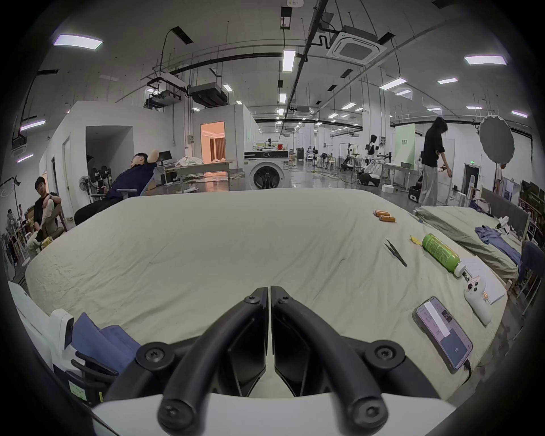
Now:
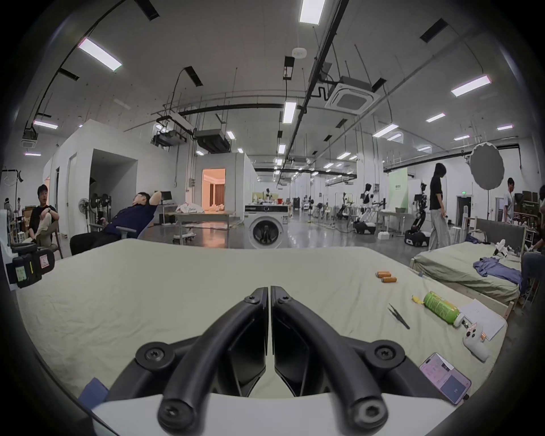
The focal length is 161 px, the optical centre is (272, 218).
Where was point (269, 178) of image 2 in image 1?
[271, 129]
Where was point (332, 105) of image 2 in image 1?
[335, 53]
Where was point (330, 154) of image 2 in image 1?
[334, 104]
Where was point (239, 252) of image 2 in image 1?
[240, 195]
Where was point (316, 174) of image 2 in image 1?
[320, 124]
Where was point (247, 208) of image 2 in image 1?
[246, 154]
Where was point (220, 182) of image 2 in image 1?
[220, 136]
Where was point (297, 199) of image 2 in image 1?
[301, 150]
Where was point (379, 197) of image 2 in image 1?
[384, 150]
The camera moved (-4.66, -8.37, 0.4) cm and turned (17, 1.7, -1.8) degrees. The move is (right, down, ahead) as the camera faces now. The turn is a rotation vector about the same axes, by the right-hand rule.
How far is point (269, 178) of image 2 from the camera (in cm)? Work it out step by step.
In image 1: (271, 129)
Lens distortion: too large to triangulate
Estimated depth ≈ 819.9 cm
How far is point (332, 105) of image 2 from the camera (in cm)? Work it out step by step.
In image 1: (335, 53)
Lens distortion: too large to triangulate
Estimated depth ≈ 311.9 cm
